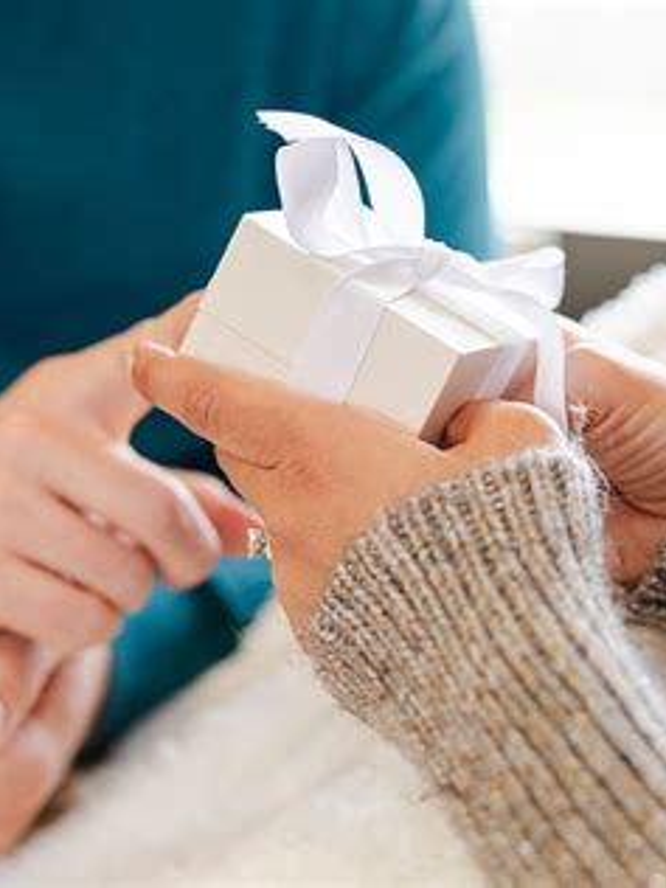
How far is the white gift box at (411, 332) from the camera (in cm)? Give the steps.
Endpoints: (219, 261), (500, 393)
Actual size ≈ 7.9 cm
Size in pixels = √((500 - 219)² + (393 - 261)²) = 310 px
Focal length ≈ 2790 px
Depth = focal length × actual size / size in pixels = 2790 × 7.9 / 310 = 71.1 cm
